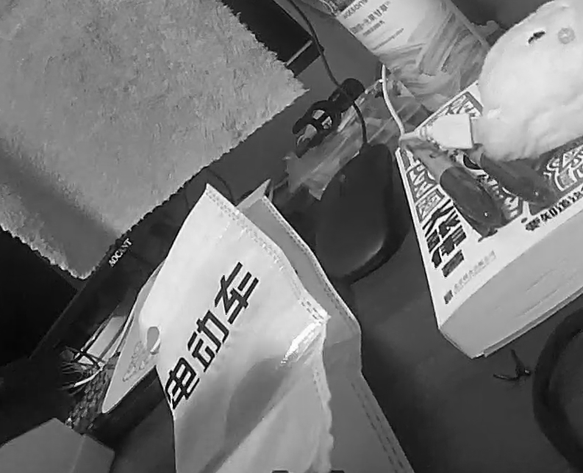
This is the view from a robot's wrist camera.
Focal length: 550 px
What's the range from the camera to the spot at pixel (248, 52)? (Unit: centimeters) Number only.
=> 47.9
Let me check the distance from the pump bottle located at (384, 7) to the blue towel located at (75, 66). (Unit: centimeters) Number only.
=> 30.2
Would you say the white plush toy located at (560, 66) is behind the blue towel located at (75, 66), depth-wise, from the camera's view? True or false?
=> false
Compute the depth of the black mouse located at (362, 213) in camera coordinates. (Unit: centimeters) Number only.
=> 31.6
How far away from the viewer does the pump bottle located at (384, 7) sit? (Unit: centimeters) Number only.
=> 33.9
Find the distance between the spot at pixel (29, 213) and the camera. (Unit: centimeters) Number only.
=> 50.8
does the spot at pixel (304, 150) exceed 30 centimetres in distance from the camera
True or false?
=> true
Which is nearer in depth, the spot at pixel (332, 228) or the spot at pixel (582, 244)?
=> spot at pixel (582, 244)
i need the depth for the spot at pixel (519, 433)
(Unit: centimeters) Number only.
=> 14.7
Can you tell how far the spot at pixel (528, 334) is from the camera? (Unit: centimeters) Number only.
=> 17.4
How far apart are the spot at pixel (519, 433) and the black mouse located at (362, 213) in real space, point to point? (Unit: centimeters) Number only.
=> 18.6
